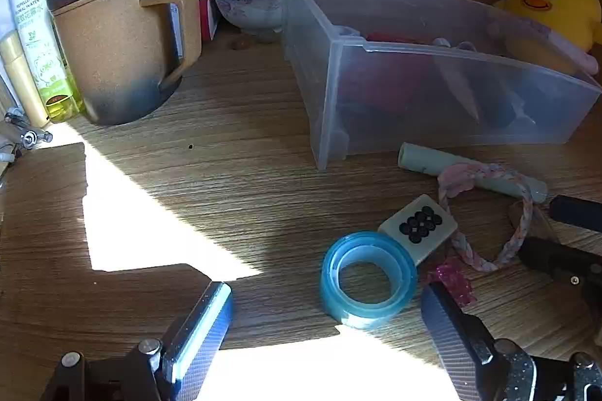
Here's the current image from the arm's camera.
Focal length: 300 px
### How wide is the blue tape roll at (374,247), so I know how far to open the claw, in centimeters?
4.1 centimeters

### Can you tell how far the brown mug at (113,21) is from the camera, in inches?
4.6 inches

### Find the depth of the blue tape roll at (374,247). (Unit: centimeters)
12.4 centimeters

